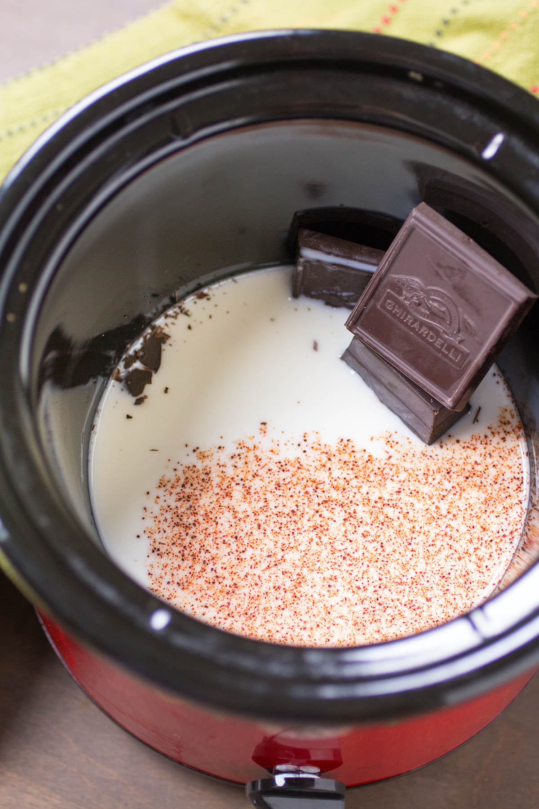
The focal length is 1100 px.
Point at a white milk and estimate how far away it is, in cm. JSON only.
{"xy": [271, 407], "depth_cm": 33.2}
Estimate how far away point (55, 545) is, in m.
0.24
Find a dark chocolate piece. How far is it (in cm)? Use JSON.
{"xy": [401, 394], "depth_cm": 32.2}
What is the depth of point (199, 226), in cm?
32.3
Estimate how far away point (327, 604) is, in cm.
30.5
